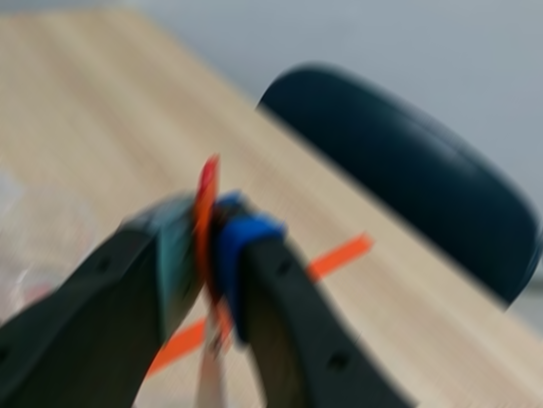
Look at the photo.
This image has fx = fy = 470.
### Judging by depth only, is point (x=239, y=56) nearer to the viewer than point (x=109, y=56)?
Nope

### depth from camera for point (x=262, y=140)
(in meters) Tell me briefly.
The distance from the camera to point (x=262, y=140) is 0.641 meters.

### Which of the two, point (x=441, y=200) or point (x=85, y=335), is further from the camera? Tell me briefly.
As for point (x=441, y=200) and point (x=85, y=335), the farther away is point (x=441, y=200).

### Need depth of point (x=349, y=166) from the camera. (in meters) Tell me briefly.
Point (x=349, y=166) has a depth from the camera of 0.653 meters.

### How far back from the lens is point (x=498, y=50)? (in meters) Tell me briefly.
In this image, the depth of point (x=498, y=50) is roughly 0.996 meters.

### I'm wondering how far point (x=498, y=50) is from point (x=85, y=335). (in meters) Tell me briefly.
A string stretched from point (x=85, y=335) to point (x=498, y=50) would measure 1.110 meters.

